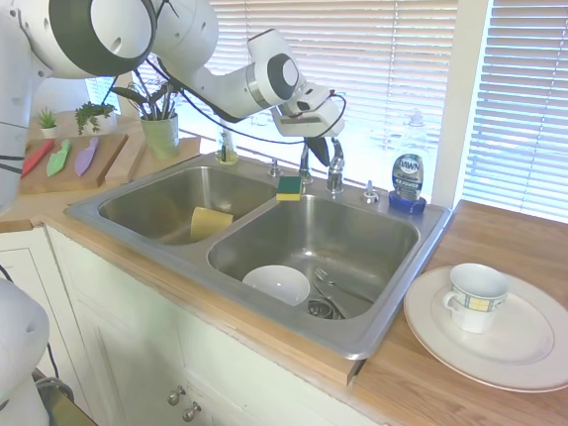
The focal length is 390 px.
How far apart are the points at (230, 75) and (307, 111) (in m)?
0.179
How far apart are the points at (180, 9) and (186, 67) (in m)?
0.113
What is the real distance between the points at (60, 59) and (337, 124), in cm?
55.3
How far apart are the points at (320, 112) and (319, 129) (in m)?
0.059
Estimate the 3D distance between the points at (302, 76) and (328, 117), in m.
0.108
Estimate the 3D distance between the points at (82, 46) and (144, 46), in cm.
6.1
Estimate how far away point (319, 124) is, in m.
0.856
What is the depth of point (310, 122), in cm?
87.3
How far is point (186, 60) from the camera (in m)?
0.578
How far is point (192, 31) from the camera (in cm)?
52.8
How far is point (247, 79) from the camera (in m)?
0.740
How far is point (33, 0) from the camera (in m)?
0.379
